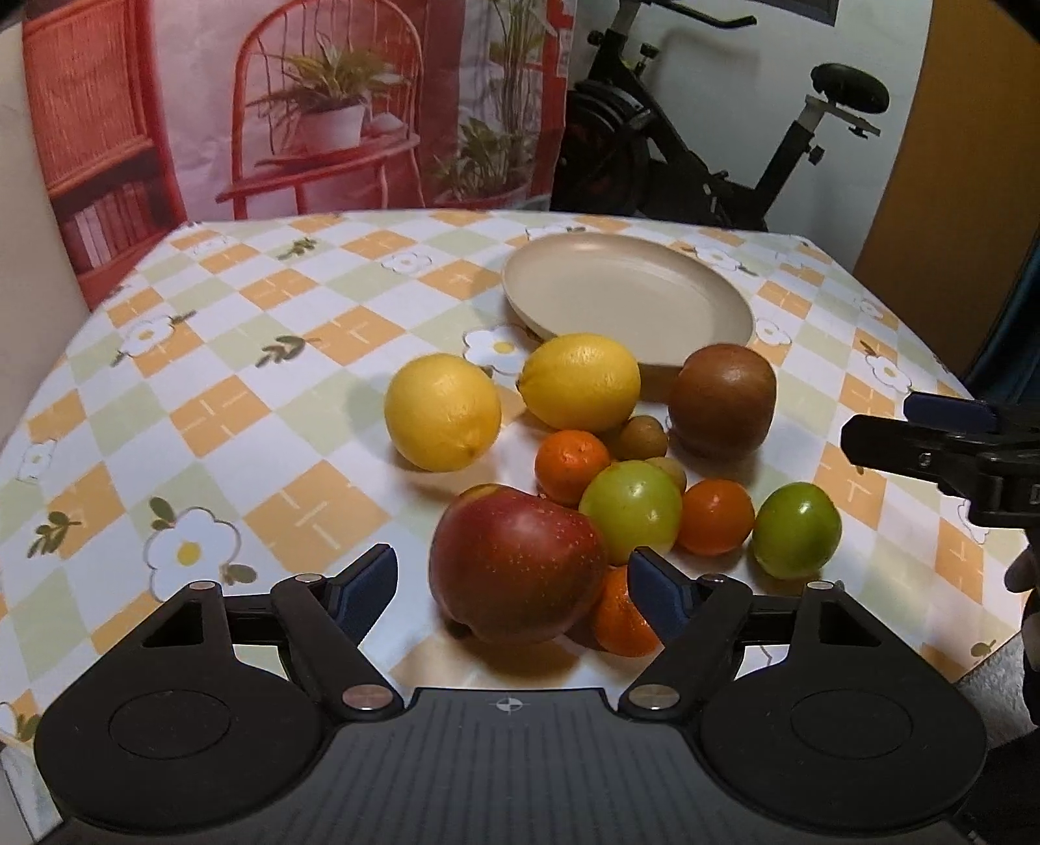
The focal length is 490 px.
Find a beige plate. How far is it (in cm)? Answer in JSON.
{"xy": [644, 294], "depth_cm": 38.4}
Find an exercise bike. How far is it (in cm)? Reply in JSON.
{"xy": [608, 171], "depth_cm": 125.7}
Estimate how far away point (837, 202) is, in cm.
108.3
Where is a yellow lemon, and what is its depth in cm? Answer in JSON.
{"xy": [442, 409], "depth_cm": 22.1}
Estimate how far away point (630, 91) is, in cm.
107.4
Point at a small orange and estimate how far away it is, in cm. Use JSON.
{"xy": [716, 523], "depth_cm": 20.7}
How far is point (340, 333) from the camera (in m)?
0.326
